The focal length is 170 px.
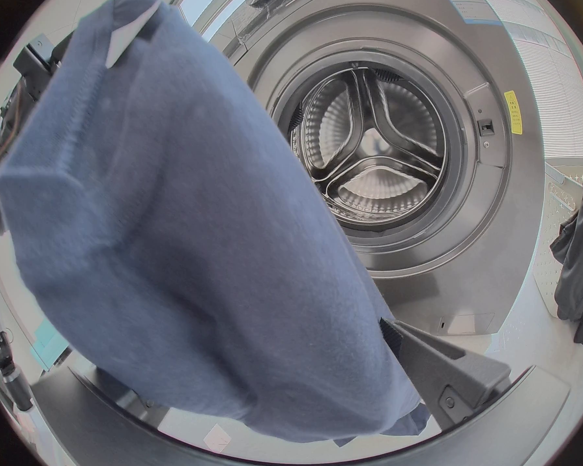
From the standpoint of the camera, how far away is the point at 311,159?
58.2 centimetres

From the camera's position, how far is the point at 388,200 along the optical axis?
48.8cm

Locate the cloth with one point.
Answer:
(178, 233)

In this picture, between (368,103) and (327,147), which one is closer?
(368,103)

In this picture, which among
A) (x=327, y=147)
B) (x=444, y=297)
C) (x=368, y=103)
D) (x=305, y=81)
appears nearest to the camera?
(x=305, y=81)

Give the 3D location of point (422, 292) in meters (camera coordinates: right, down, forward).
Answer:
(0.257, 0.117, 0.268)

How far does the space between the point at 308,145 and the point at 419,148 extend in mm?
357

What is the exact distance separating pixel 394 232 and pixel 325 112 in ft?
1.46

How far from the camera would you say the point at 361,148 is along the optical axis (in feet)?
1.49

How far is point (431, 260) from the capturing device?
0.24m

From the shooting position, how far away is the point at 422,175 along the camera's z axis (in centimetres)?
40.3

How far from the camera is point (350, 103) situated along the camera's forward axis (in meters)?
0.40

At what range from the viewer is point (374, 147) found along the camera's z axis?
0.43 meters

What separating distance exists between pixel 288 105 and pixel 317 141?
1.065 feet

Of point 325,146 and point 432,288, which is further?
point 325,146

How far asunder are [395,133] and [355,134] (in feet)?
0.37

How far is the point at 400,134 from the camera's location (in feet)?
1.22

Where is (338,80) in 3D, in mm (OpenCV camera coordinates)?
(136, -452, 384)
